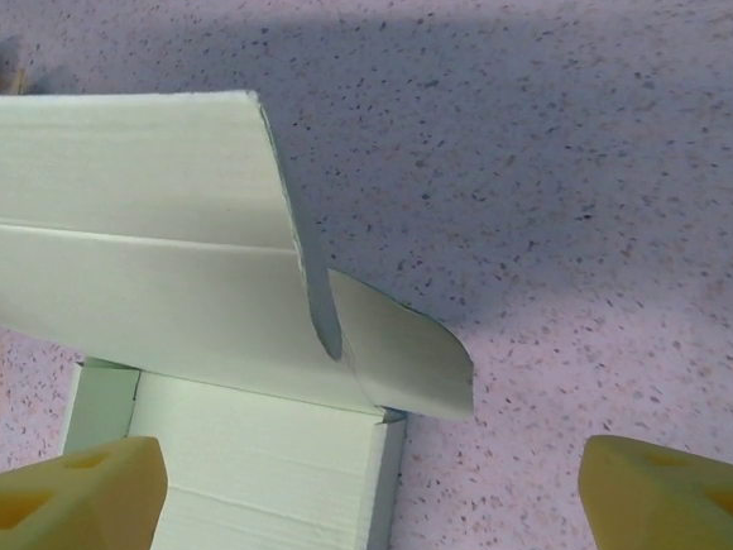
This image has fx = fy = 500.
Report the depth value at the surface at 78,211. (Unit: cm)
Estimated at 11.3 cm.
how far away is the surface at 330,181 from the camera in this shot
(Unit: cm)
25.9 cm or so.
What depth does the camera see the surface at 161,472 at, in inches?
Roughly 3.7 in from the viewpoint.
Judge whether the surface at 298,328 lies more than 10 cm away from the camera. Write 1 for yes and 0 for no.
1
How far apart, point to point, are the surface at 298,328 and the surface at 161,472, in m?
I get 0.054 m.
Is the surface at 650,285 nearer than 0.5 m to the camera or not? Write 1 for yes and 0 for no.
1
